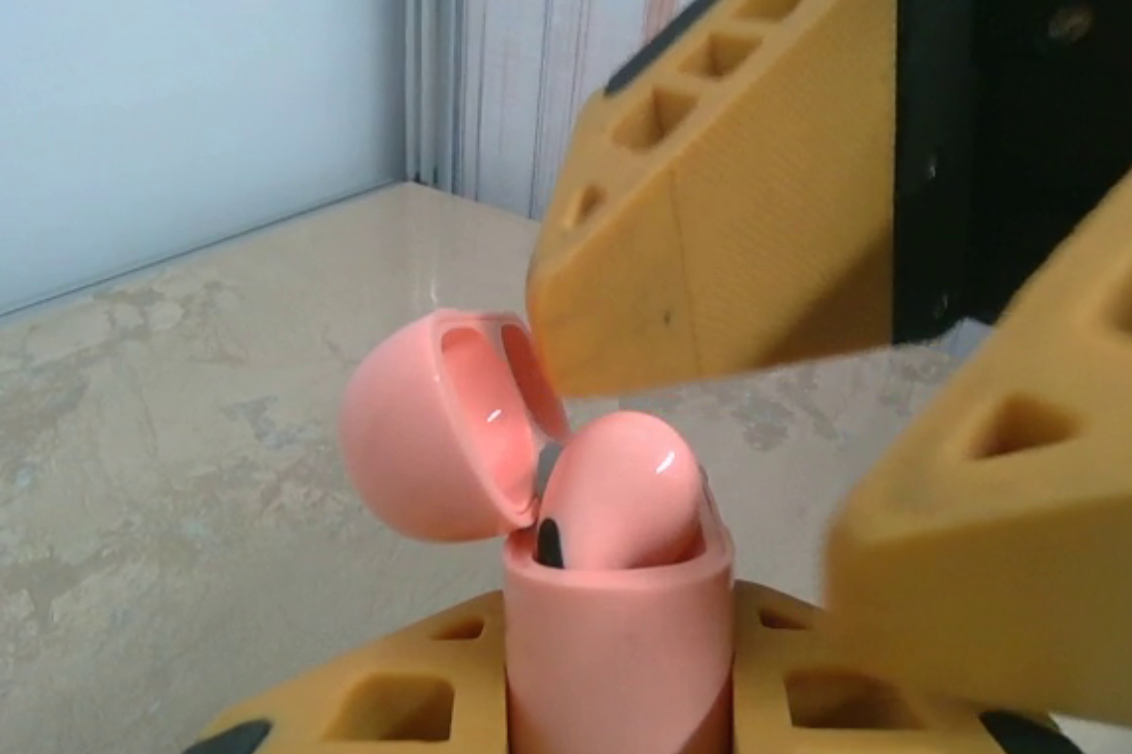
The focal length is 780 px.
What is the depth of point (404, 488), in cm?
6.5
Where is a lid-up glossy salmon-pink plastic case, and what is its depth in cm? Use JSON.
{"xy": [615, 653], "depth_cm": 6.1}
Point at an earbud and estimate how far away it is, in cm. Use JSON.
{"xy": [621, 504], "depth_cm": 6.8}
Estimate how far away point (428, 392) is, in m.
0.063
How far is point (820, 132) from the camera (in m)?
0.096
